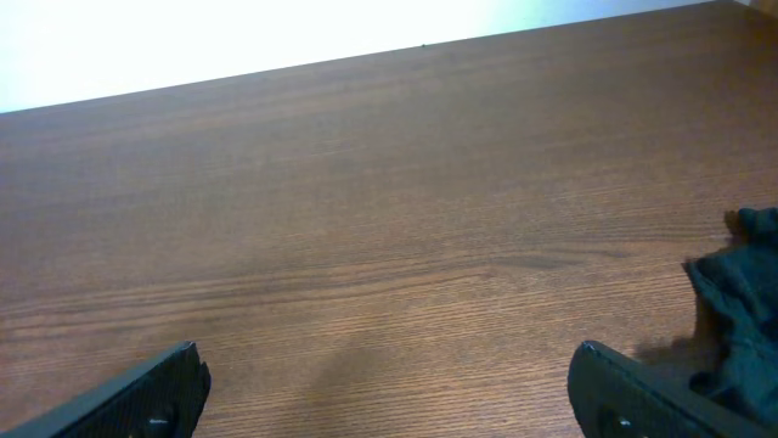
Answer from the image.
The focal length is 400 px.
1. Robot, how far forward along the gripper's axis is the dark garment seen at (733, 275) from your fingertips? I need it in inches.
around 5.4 in
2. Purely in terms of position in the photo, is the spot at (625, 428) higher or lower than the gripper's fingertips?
lower
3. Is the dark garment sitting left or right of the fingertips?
right
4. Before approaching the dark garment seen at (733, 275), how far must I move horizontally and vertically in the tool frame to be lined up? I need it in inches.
right by 8.5 in, down by 2.5 in
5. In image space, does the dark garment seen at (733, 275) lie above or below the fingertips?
above
